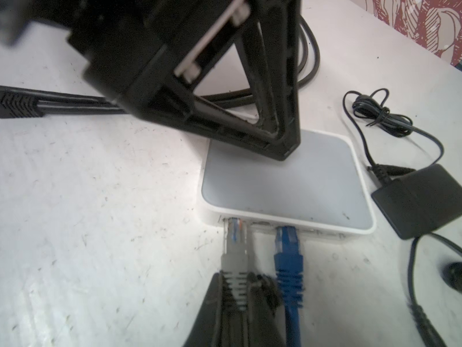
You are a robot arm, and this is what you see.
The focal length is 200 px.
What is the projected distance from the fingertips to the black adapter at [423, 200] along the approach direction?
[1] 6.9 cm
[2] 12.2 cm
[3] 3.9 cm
[3]
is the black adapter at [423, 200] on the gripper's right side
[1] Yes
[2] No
[1]
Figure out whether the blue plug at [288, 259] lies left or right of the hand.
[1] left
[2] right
[2]
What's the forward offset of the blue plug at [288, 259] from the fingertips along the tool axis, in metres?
0.006 m.
